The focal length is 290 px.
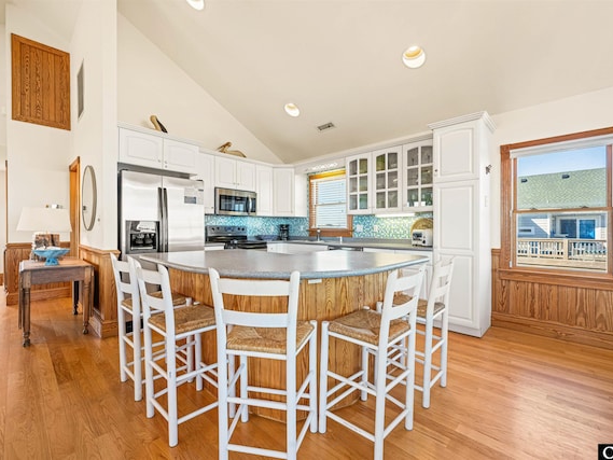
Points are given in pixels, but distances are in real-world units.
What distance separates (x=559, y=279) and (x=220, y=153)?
4.65 metres

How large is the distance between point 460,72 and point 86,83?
4.39 m

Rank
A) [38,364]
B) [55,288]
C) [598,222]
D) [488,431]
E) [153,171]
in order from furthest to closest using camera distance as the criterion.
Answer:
[55,288] > [153,171] > [598,222] > [38,364] > [488,431]

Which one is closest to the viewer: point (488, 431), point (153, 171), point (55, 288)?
point (488, 431)

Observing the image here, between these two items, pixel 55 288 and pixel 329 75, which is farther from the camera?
pixel 55 288

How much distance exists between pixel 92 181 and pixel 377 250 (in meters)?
3.57

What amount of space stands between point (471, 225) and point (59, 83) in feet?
20.4

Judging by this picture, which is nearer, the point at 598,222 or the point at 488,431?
the point at 488,431

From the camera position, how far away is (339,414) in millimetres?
1818

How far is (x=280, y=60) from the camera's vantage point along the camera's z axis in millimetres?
3764

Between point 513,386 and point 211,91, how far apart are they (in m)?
5.44

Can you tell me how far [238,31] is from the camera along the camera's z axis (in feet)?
11.8

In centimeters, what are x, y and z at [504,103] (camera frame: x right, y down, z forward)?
(222, -141, 327)

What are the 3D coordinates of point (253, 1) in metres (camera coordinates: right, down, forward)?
(-0.56, -2.44, 3.14)

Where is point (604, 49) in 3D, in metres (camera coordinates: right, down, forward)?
(2.59, -1.57, 2.55)

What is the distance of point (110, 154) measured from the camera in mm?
3110

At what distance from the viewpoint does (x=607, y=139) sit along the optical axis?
2.88 meters

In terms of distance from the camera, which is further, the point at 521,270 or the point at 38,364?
the point at 521,270

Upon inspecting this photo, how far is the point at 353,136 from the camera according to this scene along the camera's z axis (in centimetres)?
455

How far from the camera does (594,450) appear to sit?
59.9 inches

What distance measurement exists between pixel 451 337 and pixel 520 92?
270 cm

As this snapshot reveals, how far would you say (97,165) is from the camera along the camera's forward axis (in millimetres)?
3241

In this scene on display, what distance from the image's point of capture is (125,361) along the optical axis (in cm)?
222
